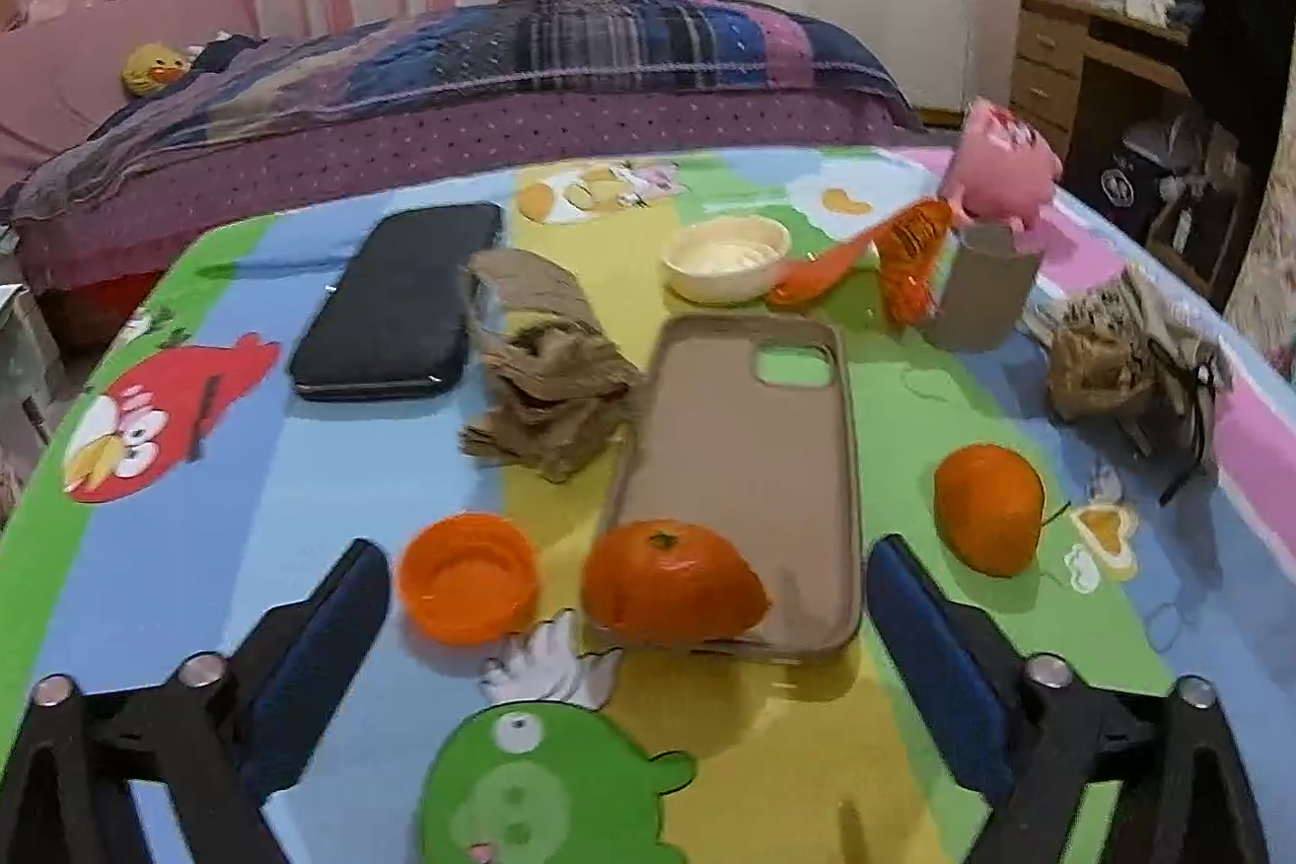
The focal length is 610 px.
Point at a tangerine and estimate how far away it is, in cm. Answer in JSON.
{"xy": [674, 585], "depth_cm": 13.3}
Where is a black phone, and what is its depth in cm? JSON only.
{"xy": [402, 304], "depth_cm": 26.6}
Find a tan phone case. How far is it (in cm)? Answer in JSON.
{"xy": [743, 462], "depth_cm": 19.8}
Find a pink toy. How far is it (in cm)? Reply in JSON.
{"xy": [1004, 166], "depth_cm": 30.7}
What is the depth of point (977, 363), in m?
0.23
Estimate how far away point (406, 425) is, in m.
0.22
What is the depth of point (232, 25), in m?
2.11
